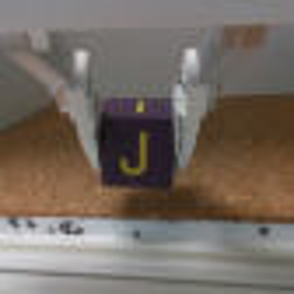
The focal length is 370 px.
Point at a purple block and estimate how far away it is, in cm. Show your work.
Location: (138, 138)
Edges: (103, 143), (173, 143)
Span in pixels = 173 − 103 = 70 px
True span ≈ 3.5 cm
Depth = focal length × true span / span in pixels = 370 × 3.5 / 70 = 18.5 cm
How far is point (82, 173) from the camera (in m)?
0.252
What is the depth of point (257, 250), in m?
0.180
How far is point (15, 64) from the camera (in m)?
0.393
